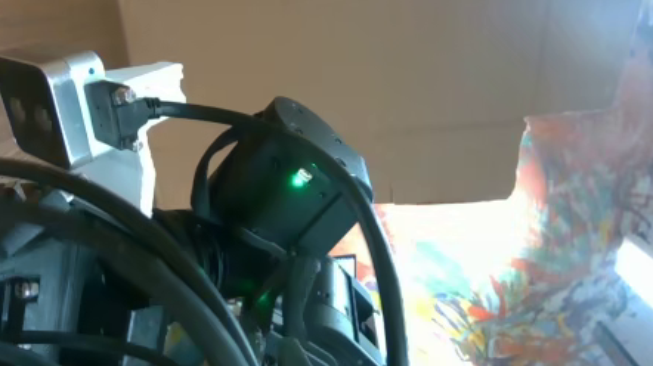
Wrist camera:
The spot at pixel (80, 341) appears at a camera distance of 16.4 cm.
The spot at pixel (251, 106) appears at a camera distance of 77.4 cm.
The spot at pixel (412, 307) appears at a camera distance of 270.0 cm.
